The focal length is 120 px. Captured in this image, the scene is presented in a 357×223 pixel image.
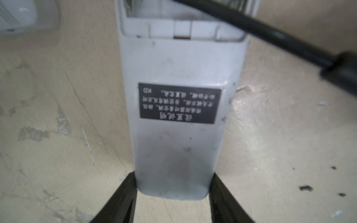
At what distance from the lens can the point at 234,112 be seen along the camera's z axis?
7.5cm

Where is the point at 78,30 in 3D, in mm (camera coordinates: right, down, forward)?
(-52, -41, 70)

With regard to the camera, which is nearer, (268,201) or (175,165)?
(175,165)

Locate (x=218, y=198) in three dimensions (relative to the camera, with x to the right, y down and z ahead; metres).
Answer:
(0.028, 0.049, 0.073)

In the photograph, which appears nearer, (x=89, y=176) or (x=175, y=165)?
(x=175, y=165)

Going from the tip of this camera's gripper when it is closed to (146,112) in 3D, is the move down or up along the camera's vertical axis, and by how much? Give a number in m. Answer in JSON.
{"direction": "up", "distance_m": 0.049}

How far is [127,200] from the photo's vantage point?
0.075 m

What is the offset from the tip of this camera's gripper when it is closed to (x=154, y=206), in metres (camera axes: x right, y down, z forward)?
(-0.017, 0.044, 0.034)

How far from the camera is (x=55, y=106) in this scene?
0.095m

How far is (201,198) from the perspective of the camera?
8.7cm

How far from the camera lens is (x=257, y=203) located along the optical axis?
0.103 meters

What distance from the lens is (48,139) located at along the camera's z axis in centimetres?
11.2

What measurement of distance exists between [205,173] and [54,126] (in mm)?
124

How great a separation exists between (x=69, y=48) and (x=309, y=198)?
0.625ft

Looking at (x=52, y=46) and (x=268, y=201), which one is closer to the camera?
(x=52, y=46)

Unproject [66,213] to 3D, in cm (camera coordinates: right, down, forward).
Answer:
(-14.1, 13.3, 16.8)

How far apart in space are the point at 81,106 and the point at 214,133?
9.3cm

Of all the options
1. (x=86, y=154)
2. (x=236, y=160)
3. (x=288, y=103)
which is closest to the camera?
(x=288, y=103)

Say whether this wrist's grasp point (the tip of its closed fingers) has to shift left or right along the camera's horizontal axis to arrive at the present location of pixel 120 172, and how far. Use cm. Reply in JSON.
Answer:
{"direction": "left", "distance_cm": 4.6}

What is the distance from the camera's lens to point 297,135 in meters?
0.075

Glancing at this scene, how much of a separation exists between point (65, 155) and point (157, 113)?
0.383 feet

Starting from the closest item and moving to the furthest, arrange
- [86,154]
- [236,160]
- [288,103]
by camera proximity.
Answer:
[288,103] → [236,160] → [86,154]

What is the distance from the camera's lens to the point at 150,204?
0.128 m

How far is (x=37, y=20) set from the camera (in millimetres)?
61

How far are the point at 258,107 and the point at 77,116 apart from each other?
4.92 inches

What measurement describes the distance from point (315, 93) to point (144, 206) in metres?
0.161

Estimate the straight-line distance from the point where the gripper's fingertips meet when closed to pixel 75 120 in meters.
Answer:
0.085
